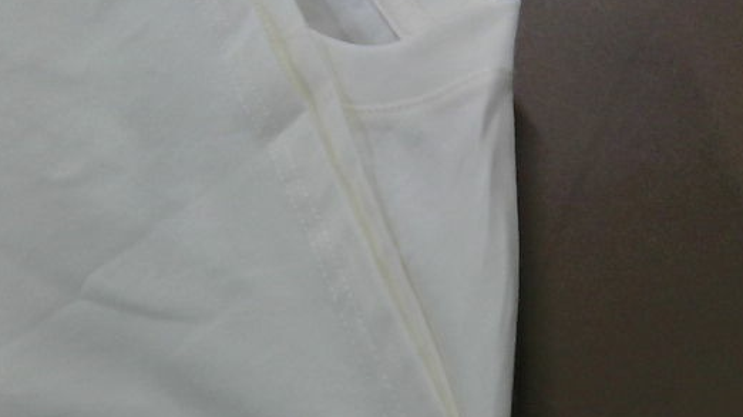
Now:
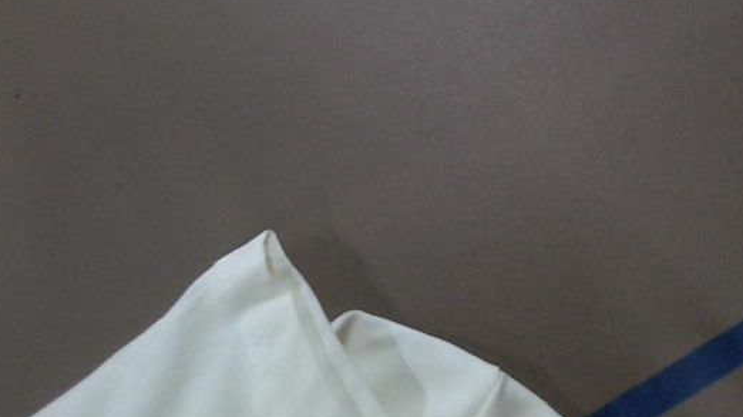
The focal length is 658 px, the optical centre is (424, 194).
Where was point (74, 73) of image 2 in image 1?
out of view
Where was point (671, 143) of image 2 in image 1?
out of view
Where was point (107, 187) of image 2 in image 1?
out of view
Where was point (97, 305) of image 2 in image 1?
out of view
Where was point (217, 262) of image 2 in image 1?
out of view
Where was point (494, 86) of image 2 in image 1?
out of view
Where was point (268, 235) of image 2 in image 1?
out of view
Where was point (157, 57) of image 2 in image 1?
out of view
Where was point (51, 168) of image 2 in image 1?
out of view
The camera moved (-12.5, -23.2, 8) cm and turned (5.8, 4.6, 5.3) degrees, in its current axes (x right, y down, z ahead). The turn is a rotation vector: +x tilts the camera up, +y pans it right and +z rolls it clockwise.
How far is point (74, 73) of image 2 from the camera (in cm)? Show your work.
Same point in image 1: out of view, so can't triangulate
Depth by eye ≈ 22.2 cm
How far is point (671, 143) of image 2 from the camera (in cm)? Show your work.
Same point in image 1: out of view, so can't triangulate
Depth by eye ≈ 19.3 cm
